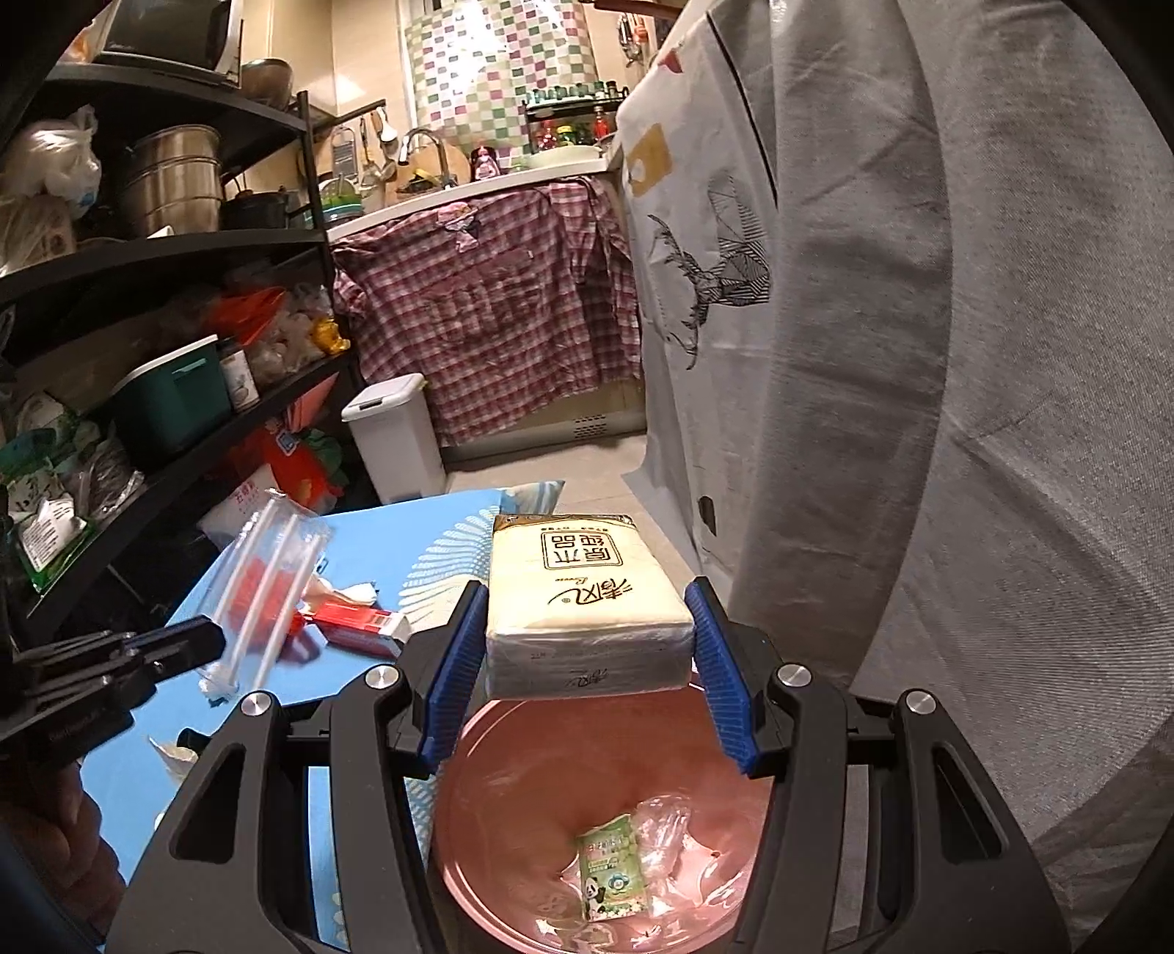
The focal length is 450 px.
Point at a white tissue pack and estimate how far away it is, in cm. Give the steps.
Pixel: (585, 610)
Edge pixels: (489, 606), (685, 606)
Span in pixels = 685 − 489 = 196 px
True span ≈ 5.0 cm
Depth = focal length × true span ÷ span in pixels = 450 × 5.0 ÷ 196 = 11.5 cm
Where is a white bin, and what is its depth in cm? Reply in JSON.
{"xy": [389, 422], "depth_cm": 103.4}
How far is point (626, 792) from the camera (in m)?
0.399
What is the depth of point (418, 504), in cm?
56.0
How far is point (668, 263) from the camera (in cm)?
44.3
